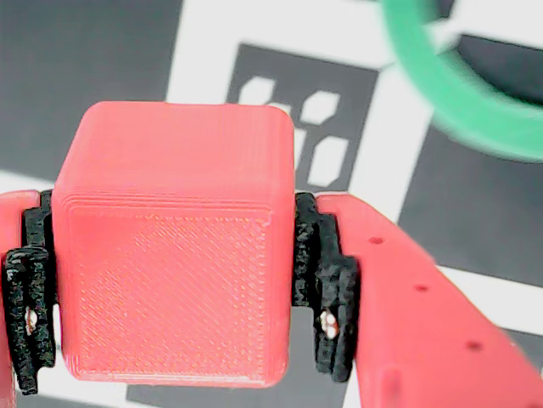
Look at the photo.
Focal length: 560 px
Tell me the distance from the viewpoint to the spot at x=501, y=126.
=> 0.120m.
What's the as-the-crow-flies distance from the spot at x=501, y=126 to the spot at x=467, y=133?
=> 0.008m.
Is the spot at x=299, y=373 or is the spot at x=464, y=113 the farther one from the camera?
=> The spot at x=299, y=373.
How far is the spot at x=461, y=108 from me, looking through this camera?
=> 0.120m.
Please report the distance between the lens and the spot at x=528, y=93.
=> 0.118m.
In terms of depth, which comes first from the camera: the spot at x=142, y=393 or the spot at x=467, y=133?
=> The spot at x=467, y=133.
